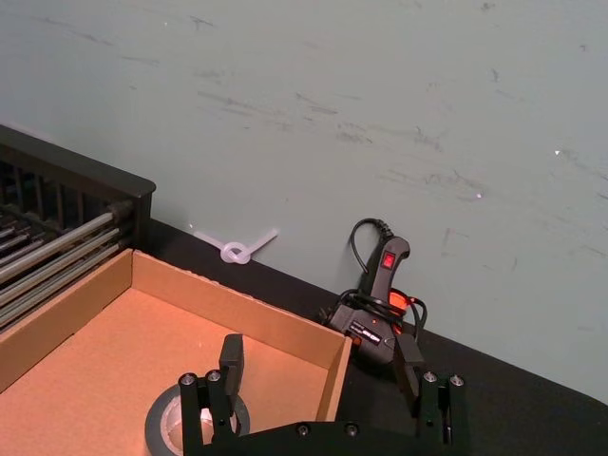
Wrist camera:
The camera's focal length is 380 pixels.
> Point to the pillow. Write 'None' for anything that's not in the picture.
None
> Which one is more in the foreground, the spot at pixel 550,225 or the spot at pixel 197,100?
the spot at pixel 550,225
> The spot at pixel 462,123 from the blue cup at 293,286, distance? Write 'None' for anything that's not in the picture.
None
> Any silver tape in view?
yes
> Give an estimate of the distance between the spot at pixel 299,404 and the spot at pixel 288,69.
about 10.6 in
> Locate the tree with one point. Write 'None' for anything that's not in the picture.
None
